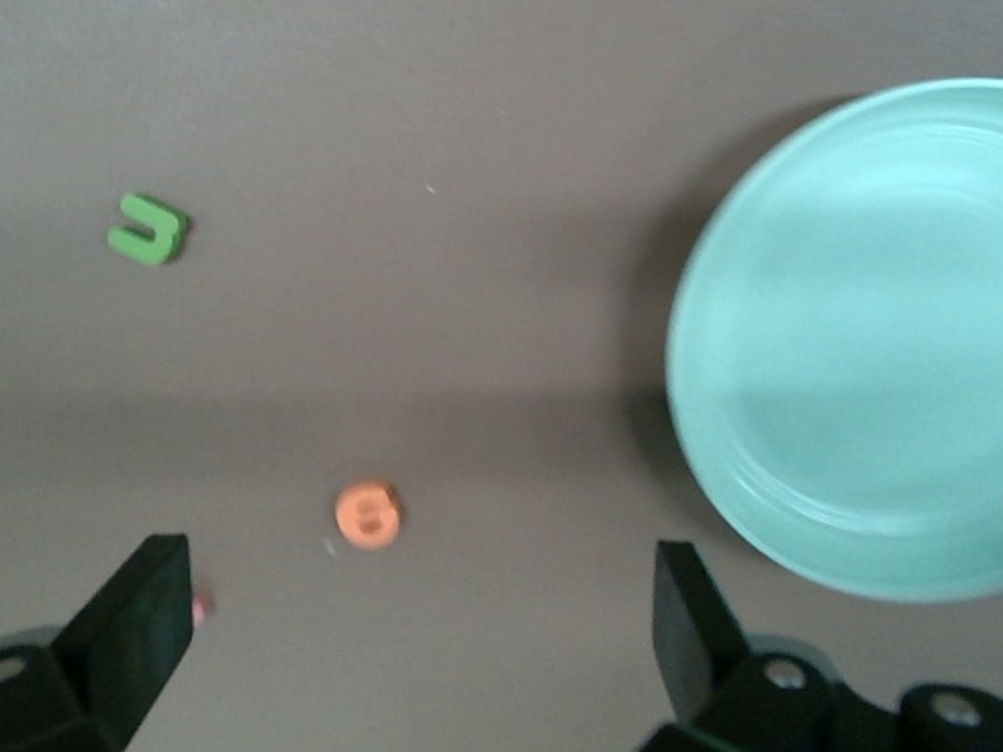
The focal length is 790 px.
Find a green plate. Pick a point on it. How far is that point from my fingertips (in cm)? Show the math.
Where the fingertips would meet: at (428, 558), depth ~ 16.4 cm
Green plate: at (916, 340), depth ~ 30.7 cm
Ahead = object depth - fingertip depth = 30.7 - 16.4 = 14.3 cm
Right of the fingertips ~ 18.1 cm
Down from the fingertips ~ -3.3 cm
Distance = sqrt(ahead**2 + right**2 + down**2) = sqrt(14.3**2 + 18.1**2 + (-3.3)**2) = 23.3 cm
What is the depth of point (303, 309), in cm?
31.6
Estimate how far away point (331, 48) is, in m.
0.29
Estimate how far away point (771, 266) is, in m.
0.30
